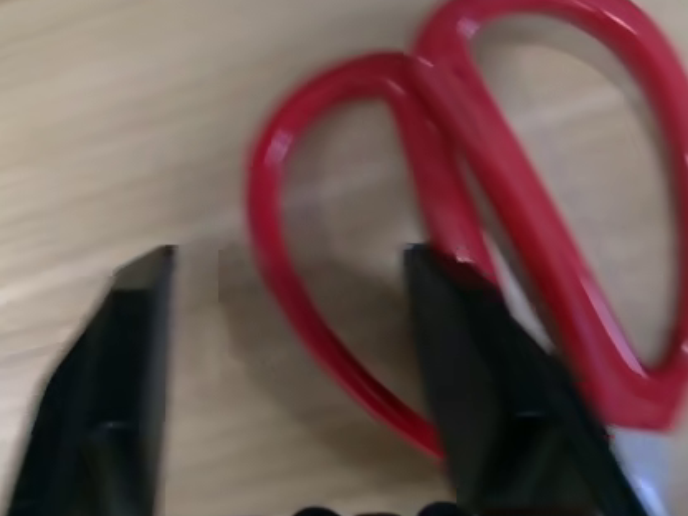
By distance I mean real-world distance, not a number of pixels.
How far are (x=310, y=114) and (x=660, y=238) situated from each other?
8.0 centimetres

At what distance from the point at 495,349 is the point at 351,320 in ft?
0.188

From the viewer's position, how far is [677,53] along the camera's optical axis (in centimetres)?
14.0

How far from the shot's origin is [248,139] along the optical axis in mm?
154

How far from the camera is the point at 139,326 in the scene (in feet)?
0.318

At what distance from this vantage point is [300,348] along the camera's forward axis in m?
0.151

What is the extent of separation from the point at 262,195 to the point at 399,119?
0.035 meters

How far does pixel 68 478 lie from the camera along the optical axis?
0.071 metres

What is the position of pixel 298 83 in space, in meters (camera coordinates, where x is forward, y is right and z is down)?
(0.153, -0.011, -0.041)

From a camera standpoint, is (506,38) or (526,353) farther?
(506,38)

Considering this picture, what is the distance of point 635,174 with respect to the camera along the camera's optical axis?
0.483 feet

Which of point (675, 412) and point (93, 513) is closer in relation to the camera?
point (93, 513)

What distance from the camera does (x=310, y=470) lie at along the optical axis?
150 mm

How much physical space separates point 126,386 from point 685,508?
0.120m

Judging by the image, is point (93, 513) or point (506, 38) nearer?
point (93, 513)

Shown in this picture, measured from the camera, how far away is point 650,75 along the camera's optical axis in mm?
143

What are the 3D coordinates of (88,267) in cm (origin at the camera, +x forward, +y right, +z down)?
(15.6, -6.4, 0.2)

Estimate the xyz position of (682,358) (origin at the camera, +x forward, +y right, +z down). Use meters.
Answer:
(0.140, 0.068, 0.020)

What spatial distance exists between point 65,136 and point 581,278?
0.125 metres

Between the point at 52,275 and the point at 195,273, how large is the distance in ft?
0.124

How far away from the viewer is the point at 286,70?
15.4 cm
